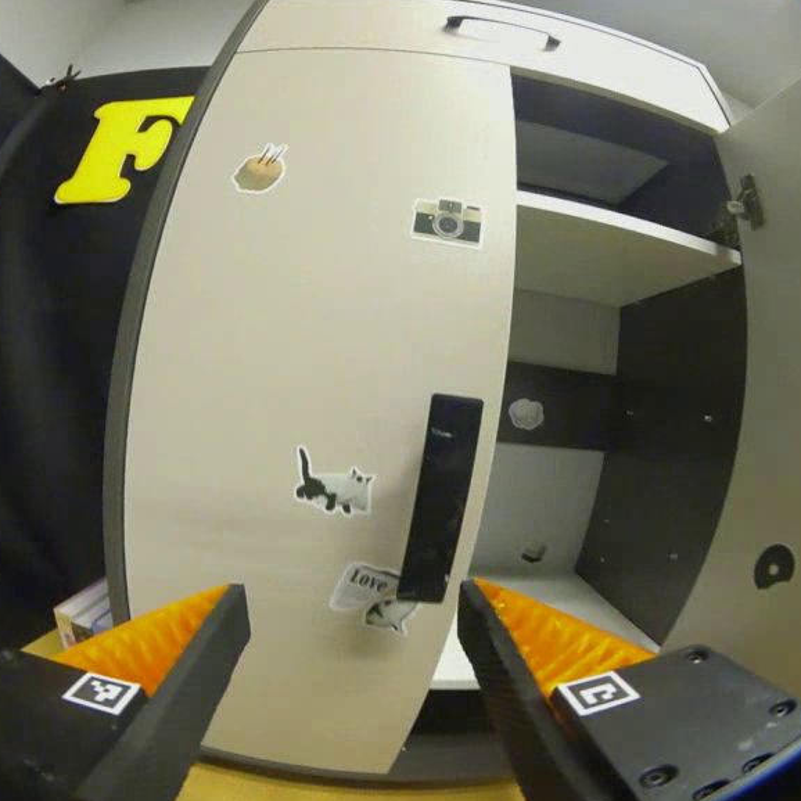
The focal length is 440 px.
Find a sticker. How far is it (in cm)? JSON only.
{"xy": [334, 491], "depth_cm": 28.2}
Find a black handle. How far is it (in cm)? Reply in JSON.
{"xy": [451, 433], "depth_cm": 24.1}
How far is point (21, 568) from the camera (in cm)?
69.2
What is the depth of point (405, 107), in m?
0.288
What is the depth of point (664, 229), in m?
0.293
